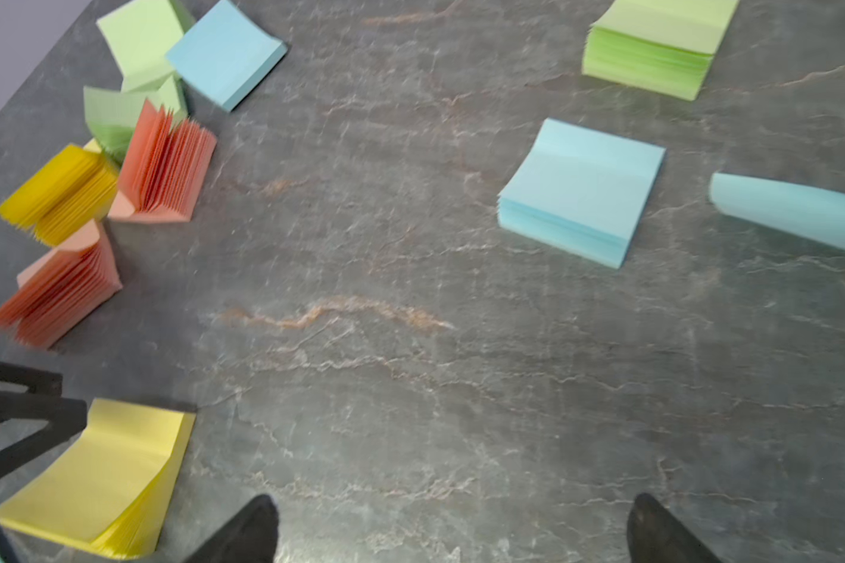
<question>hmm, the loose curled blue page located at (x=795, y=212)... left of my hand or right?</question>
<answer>To reach the loose curled blue page located at (x=795, y=212), the hand has to go right.</answer>
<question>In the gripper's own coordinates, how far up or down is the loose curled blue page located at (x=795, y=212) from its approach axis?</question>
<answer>In the gripper's own frame, the vertical correction needed to align with the loose curled blue page located at (x=795, y=212) is 1.1 in up.</answer>
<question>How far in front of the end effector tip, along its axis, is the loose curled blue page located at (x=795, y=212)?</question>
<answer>Along where the gripper points, the separation between its tips and the loose curled blue page located at (x=795, y=212) is 6.1 in.</answer>
